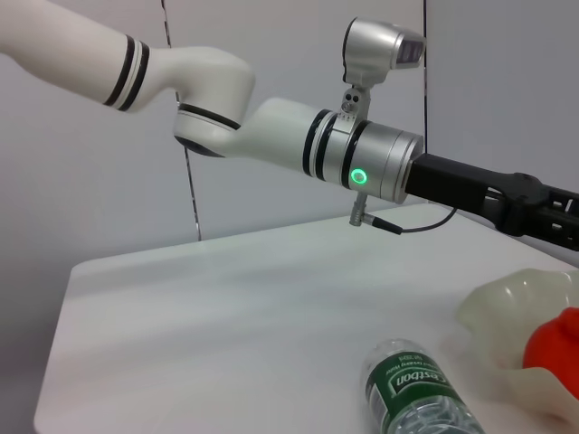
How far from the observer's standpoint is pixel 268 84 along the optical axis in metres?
0.83

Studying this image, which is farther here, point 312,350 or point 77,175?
point 77,175

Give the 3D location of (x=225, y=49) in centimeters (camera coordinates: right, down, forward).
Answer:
(-10.2, -24.6, 80.1)

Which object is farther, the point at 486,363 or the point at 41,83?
the point at 41,83

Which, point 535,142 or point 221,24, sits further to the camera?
point 221,24

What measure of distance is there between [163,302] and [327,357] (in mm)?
239

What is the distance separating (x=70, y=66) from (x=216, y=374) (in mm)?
289

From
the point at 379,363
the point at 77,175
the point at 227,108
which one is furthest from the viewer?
the point at 77,175

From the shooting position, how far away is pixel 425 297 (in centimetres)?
62.0

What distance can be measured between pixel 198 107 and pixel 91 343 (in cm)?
28.7

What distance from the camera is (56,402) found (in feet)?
1.58

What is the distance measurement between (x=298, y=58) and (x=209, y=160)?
0.21m

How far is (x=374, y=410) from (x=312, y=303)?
245mm

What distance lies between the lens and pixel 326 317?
0.59 m

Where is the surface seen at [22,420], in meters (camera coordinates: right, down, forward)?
(-0.429, 0.318, 0.867)

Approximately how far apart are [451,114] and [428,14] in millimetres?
163

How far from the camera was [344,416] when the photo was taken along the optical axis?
43.4cm

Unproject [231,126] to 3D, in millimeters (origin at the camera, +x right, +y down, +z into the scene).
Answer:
(-55, -79, 470)

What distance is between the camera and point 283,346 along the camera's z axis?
540mm

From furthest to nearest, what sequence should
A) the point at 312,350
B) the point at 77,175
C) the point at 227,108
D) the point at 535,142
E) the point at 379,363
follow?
the point at 77,175
the point at 535,142
the point at 312,350
the point at 227,108
the point at 379,363

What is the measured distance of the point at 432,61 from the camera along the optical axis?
0.88 metres

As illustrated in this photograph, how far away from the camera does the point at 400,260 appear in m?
0.72

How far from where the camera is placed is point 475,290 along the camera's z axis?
0.51 metres
